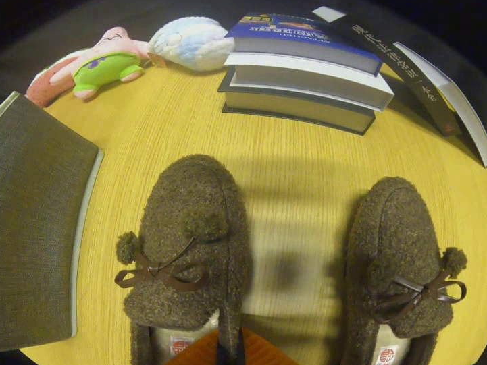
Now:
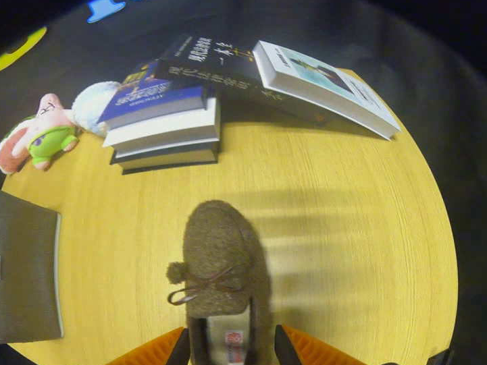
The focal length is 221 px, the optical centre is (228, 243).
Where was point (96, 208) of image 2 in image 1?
[171, 149]
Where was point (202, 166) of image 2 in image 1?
[345, 133]
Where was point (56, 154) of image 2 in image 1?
[109, 84]
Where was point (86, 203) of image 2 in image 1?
[152, 140]
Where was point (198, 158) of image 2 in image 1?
[345, 123]
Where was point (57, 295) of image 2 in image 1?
[74, 273]
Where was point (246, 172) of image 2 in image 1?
[394, 156]
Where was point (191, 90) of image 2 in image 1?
[362, 48]
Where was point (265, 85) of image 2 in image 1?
[432, 82]
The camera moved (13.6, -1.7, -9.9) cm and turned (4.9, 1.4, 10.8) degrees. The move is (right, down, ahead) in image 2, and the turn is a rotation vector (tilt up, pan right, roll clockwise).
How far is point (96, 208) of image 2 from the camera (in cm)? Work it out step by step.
Match in image 1: (171, 149)
Lens distortion: too large to triangulate
Depth ≈ 32.1 cm
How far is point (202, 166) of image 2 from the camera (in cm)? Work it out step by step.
Match in image 1: (345, 133)
Lens distortion: too large to triangulate
Depth ≈ 30.6 cm
